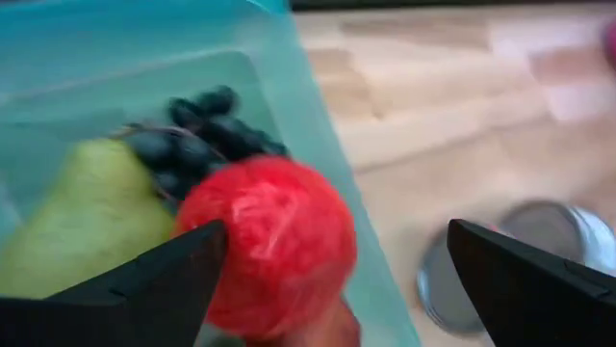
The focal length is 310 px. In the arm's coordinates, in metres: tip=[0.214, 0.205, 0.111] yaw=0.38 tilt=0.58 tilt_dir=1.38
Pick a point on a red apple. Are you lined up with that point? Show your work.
Red apple: at (265, 245)
Spot straight below the gripper: (320, 229)
Offset right in the picture ≈ -0.023 m
Offset up in the picture ≈ -0.005 m
Picture right, in the arm's axes = (cos(yaw), sin(yaw)) = (cos(0.38), sin(0.38)) = (0.929, 0.371)
Picture up, in the arm's axes = (-sin(yaw), cos(yaw)) = (-0.371, 0.929)
Move = offset right × picture right + offset up × picture up = -0.023 × (0.929, 0.371) + (-0.005) × (-0.371, 0.929) = (-0.020, -0.013) m
New position = tip + move = (0.214, 0.205) + (-0.020, -0.013) = (0.194, 0.192) m
Distance to move = √((-0.020)² + (-0.013)²) = 0.024 m
Lined up (within 0.02 m)? 0.024 ≥ 0.02, so no
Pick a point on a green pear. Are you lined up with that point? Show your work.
Green pear: at (83, 226)
Spot straight below the gripper: (320, 229)
Offset right in the picture ≈ -0.098 m
Offset up in the picture ≈ 0.000 m
Picture right, in the arm's axes = (cos(yaw), sin(yaw)) = (cos(0.38), sin(0.38)) = (0.929, 0.371)
Picture up, in the arm's axes = (-sin(yaw), cos(yaw)) = (-0.371, 0.929)
Move = offset right × picture right + offset up × picture up = -0.098 × (0.929, 0.371) + 0.000 × (-0.371, 0.929) = (-0.091, -0.036) m
New position = tip + move = (0.214, 0.205) + (-0.091, -0.036) = (0.123, 0.169) m
Distance to move = √((-0.091)² + (-0.036)²) = 0.098 m
Lined up (within 0.02 m)? 0.098 ≥ 0.02, so no
